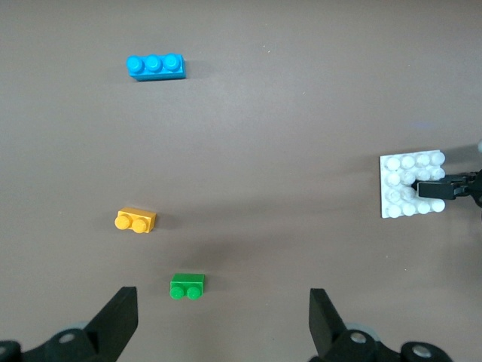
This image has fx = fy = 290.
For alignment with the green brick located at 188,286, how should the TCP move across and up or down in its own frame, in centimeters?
left by 9.7 centimeters; down by 17.2 centimeters
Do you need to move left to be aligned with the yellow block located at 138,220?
yes
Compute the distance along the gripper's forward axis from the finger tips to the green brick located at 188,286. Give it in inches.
15.4 inches
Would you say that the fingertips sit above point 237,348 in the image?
yes
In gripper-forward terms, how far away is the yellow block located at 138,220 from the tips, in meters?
0.370 meters
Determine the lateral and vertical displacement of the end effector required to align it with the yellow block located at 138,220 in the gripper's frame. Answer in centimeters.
left by 18.4 centimeters; down by 3.7 centimeters
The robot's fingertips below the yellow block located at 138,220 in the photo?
yes
